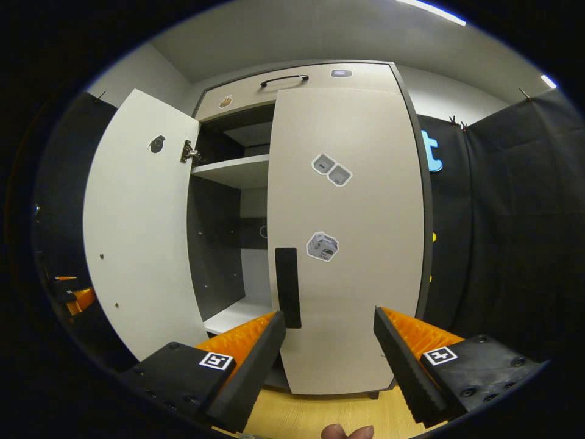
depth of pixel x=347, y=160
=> roughly 30.2 cm
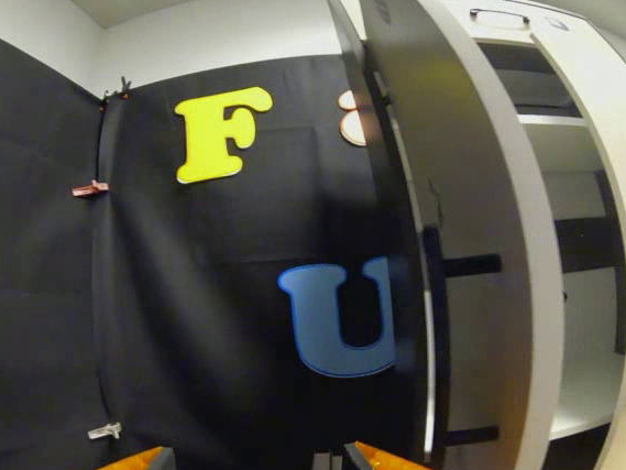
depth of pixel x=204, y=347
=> roughly 81.5 cm
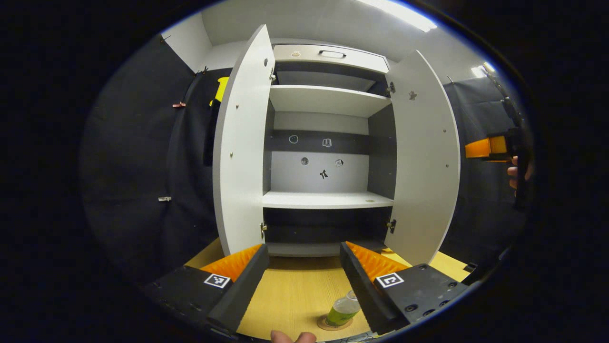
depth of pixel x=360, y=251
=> roughly 11.3 cm
